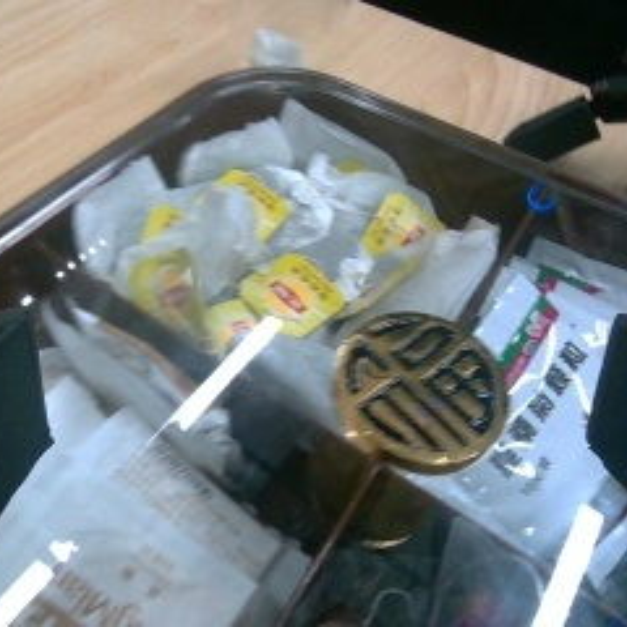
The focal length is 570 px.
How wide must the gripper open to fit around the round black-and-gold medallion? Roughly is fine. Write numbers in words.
thirty-two millimetres
